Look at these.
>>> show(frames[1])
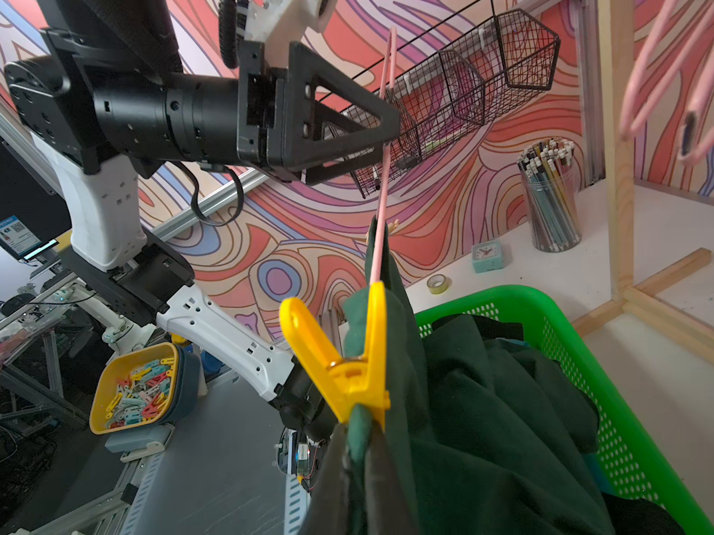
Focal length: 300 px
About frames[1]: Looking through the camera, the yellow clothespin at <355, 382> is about 8 cm away.
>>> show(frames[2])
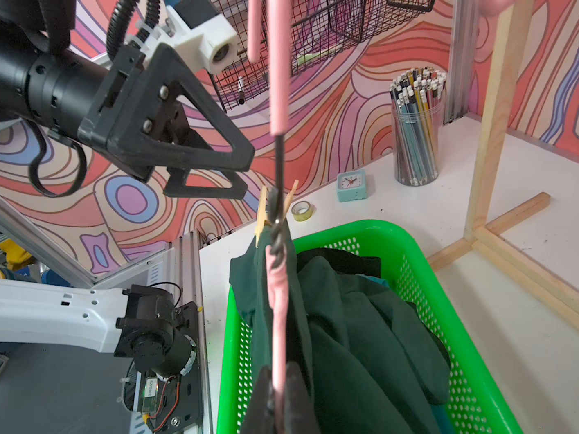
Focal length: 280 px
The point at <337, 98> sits 62 cm from the camera.
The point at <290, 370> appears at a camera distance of 8 cm.
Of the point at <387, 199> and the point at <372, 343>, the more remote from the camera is the point at <387, 199>.
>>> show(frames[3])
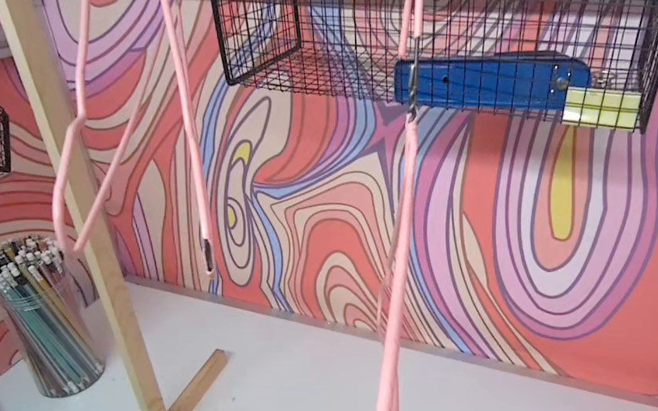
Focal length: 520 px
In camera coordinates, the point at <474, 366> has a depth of 69 cm.
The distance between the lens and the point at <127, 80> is 81 cm.
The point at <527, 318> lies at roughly 67 cm from the camera.
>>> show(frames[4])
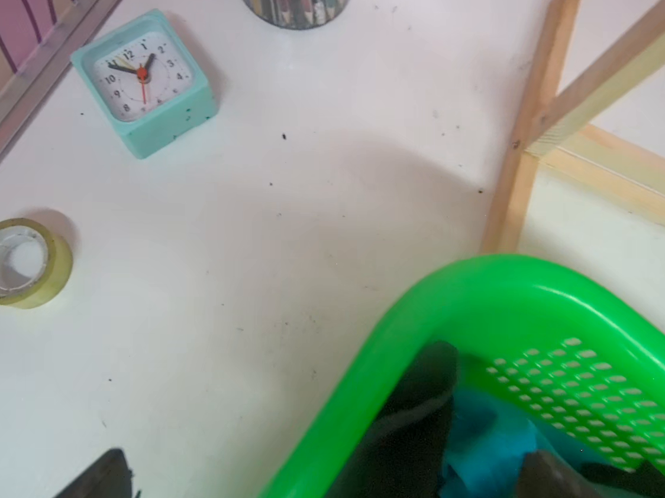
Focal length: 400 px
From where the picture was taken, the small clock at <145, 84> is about 23 cm away.
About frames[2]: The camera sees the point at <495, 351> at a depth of 34 cm.
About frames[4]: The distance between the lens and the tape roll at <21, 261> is 22 cm.
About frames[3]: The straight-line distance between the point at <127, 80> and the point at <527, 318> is 65 cm.
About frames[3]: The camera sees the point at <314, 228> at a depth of 78 cm.
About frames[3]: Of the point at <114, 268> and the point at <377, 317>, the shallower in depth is the point at <114, 268>.
